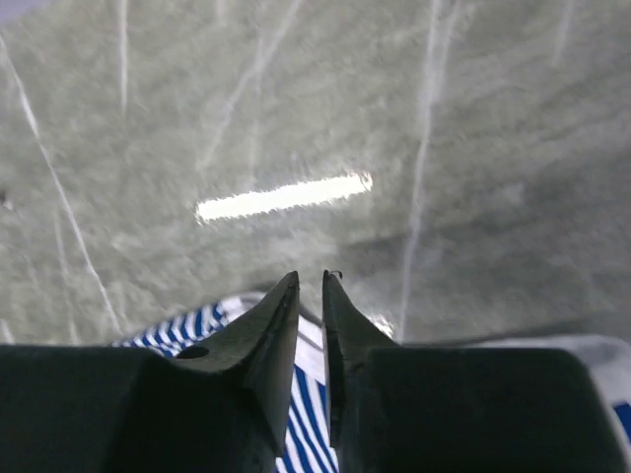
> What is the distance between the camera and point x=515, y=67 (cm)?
13.9 centimeters
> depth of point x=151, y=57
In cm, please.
18.3 centimeters
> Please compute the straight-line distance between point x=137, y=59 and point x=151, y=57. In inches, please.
0.3 inches
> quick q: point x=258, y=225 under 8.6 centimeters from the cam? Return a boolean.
false
